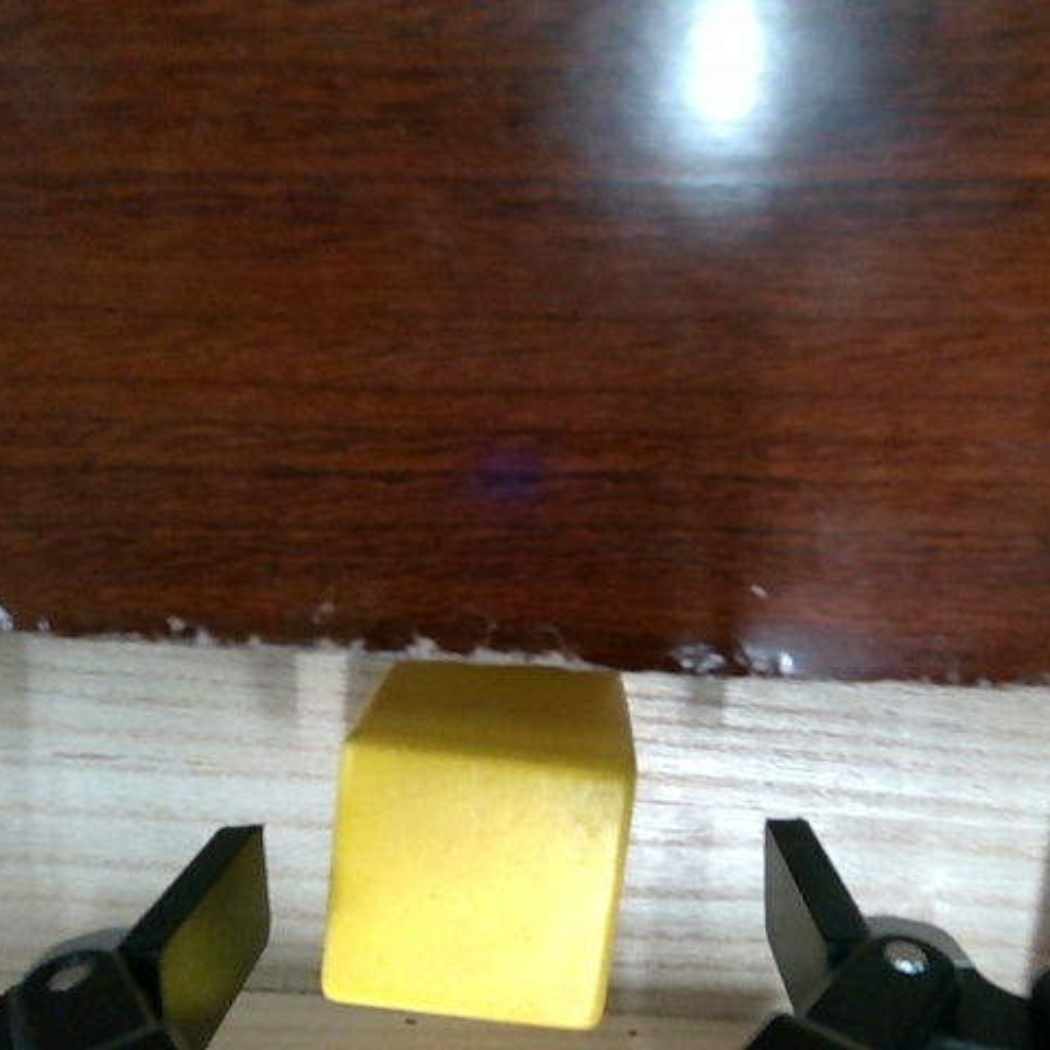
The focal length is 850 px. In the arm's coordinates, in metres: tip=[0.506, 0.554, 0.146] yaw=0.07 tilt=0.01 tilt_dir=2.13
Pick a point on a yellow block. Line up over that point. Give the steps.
Yellow block: at (486, 782)
Spot straight below the gripper: (516, 836)
Gap right in the picture ≈ -0.003 m
Gap up in the picture ≈ 0.021 m
Picture right, in the arm's axes = (cos(yaw), sin(yaw)) = (cos(0.07), sin(0.07)) = (0.998, 0.070)
Picture up, in the arm's axes = (-sin(yaw), cos(yaw)) = (-0.070, 0.998)
Move = gap right × picture right + gap up × picture up = -0.003 × (0.998, 0.070) + 0.021 × (-0.070, 0.998) = (-0.004, 0.021) m
Target = tip + move = (0.506, 0.554) + (-0.004, 0.021) = (0.502, 0.575) m
Distance to move = √((-0.004)² + 0.021²) = 0.021 m
Lined up to begin with (within 0.02 m)? 0.021 ≥ 0.02, so no
